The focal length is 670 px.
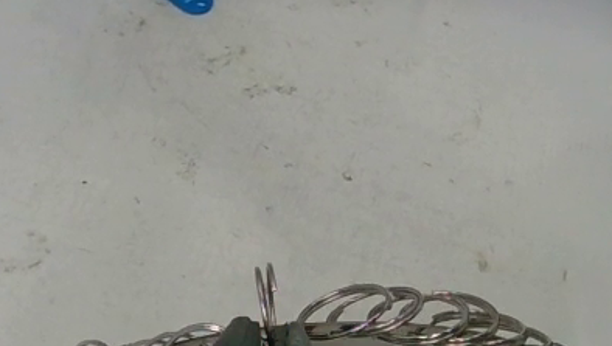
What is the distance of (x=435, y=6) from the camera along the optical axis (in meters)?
0.438

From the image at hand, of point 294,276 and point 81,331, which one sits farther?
point 294,276

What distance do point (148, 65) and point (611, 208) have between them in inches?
10.37

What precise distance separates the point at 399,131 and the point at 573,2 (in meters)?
0.175

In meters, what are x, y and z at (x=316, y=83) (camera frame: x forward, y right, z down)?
(0.387, 0.006, -0.050)

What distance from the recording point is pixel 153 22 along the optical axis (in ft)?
1.304

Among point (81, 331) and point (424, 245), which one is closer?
point (81, 331)

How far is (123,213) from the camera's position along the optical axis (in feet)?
1.058

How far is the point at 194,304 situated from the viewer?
11.80 inches

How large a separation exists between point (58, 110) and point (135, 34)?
0.220ft

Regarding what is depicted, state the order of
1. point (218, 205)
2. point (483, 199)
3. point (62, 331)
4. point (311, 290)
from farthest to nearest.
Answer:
point (483, 199), point (218, 205), point (311, 290), point (62, 331)

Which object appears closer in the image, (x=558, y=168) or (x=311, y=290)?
(x=311, y=290)

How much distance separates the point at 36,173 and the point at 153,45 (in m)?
0.103

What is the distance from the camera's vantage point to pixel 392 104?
0.386 m

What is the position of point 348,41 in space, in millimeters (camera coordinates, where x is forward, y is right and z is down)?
(410, 25, -77)

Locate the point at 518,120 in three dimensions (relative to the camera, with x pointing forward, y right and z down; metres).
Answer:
(0.393, 0.121, -0.029)

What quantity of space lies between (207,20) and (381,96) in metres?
0.111

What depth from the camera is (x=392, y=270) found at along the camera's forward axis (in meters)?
0.324

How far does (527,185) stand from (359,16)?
14.5cm

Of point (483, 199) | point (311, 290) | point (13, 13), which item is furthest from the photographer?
point (13, 13)

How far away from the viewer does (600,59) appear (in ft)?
1.414

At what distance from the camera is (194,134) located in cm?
35.6

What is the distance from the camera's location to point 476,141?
378mm
